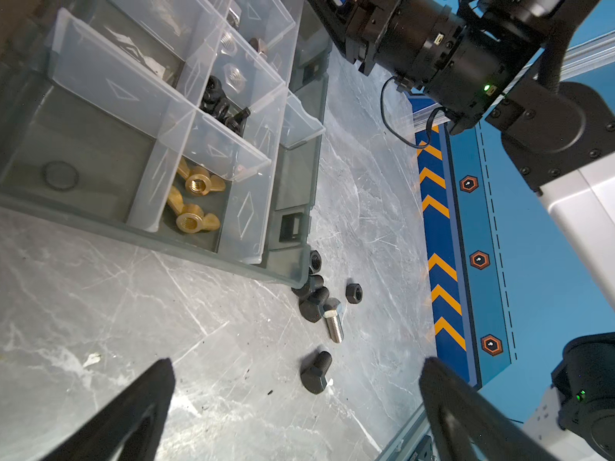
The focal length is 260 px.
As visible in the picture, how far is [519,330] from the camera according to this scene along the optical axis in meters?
0.64

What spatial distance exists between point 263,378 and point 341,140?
1.068ft

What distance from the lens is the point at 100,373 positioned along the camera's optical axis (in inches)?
5.82

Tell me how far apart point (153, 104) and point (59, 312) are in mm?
121

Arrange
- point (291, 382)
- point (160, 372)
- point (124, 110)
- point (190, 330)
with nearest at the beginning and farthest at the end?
1. point (160, 372)
2. point (124, 110)
3. point (190, 330)
4. point (291, 382)

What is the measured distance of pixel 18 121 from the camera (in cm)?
12.7

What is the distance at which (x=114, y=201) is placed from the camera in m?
0.16

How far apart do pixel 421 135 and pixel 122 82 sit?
0.82 metres

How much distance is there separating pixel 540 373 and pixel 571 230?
0.59 meters

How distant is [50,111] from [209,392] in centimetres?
20.0

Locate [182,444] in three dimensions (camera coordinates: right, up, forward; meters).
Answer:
(-0.087, -0.139, 0.179)

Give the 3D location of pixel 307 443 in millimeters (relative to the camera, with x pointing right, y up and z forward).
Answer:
(-1, -208, 273)

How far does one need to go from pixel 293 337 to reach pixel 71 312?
18.9 cm

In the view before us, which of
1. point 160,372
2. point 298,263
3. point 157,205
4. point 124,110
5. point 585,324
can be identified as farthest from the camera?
point 585,324

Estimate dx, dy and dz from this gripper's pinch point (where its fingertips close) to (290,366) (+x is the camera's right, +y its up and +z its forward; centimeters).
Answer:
(-1.4, -8.1, 17.2)

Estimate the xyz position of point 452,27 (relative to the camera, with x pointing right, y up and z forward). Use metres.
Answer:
(0.118, 0.154, 0.211)

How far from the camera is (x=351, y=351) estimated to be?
36.0 cm

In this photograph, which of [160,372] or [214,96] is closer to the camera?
[160,372]

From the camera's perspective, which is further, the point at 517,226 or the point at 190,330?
the point at 517,226

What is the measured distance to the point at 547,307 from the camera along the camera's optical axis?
0.62m

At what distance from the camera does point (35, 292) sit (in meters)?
0.13

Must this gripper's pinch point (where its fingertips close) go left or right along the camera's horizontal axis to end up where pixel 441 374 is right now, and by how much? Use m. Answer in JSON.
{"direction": "right", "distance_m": 0.050}

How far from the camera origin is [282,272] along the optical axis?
9.43 inches

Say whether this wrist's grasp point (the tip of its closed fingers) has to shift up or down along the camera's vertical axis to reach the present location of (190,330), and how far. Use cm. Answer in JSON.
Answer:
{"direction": "down", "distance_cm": 2.0}

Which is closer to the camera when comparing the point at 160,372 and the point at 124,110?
the point at 160,372

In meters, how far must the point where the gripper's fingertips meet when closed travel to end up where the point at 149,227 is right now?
0.10

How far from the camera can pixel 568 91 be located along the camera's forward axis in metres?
0.19
